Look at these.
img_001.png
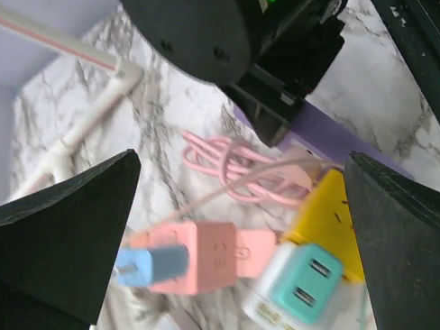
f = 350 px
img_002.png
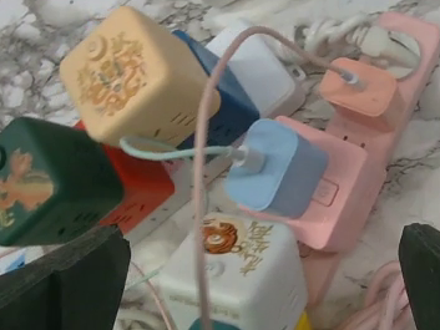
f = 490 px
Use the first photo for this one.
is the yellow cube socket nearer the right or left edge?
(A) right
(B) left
(A)
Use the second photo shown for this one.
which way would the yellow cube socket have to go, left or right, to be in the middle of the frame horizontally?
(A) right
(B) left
(A)
